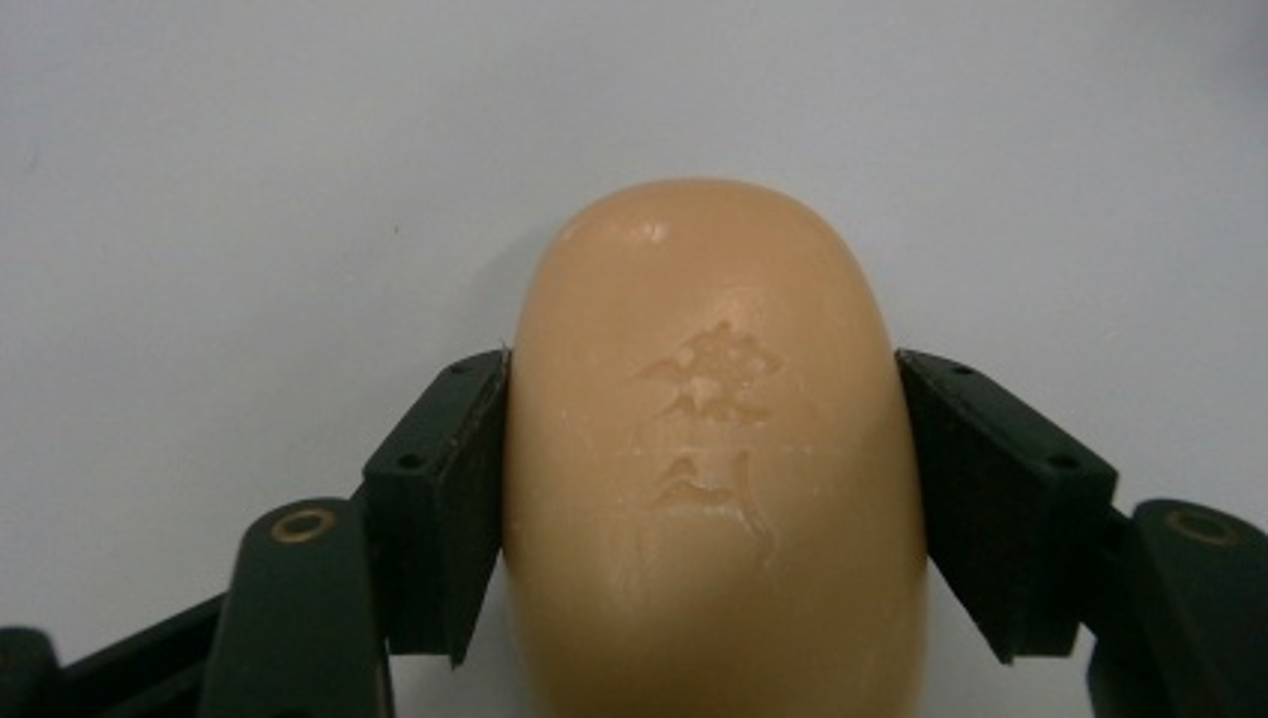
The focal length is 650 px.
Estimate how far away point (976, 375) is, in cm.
8.8
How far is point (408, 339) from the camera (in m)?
0.124
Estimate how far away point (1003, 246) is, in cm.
13.2
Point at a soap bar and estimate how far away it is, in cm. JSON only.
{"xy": [716, 528], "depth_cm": 7.4}
